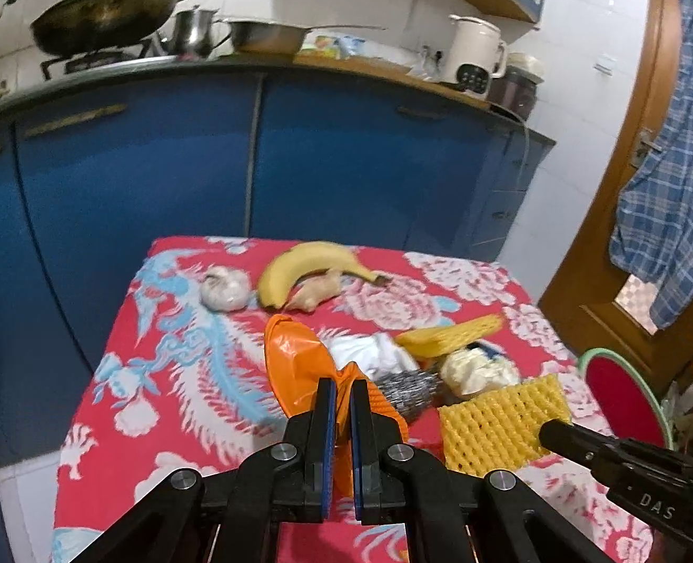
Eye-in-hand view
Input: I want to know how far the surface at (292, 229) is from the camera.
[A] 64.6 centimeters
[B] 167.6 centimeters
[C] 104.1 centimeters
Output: [A]
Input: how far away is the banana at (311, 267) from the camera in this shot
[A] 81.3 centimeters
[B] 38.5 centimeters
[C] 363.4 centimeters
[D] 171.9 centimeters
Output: [B]
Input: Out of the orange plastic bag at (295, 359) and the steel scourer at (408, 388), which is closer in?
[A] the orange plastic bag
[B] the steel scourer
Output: [A]
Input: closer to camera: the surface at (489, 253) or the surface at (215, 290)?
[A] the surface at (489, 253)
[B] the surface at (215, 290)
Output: [B]
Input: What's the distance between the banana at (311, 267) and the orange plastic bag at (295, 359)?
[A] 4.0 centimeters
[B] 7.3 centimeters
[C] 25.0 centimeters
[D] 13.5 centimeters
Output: [C]
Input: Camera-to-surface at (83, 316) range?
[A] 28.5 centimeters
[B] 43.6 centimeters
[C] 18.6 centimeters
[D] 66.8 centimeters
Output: [B]
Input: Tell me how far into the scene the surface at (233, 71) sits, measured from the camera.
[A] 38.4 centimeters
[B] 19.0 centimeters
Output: [A]
